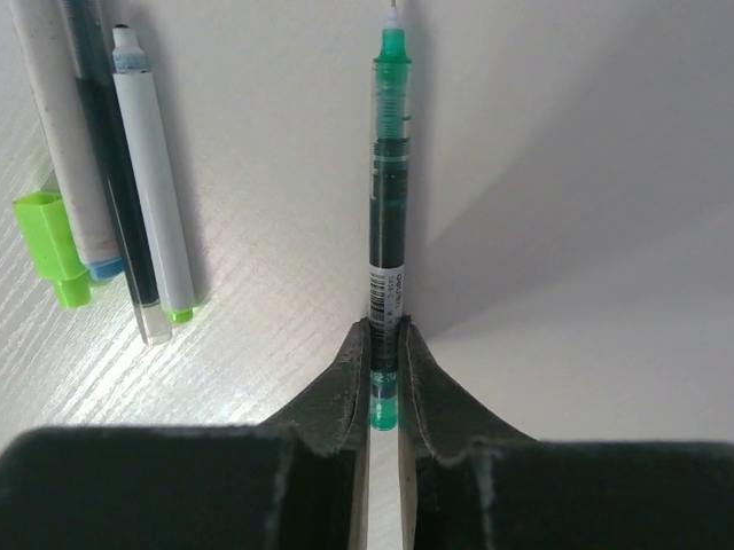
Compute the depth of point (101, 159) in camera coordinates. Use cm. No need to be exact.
roughly 13 centimeters

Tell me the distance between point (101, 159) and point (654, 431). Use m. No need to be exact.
roughly 0.18 meters

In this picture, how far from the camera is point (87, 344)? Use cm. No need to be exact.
roughly 18 centimeters

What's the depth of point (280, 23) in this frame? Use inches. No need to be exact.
roughly 5 inches

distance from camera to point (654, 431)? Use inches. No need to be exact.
roughly 6 inches

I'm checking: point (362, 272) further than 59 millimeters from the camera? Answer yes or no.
yes

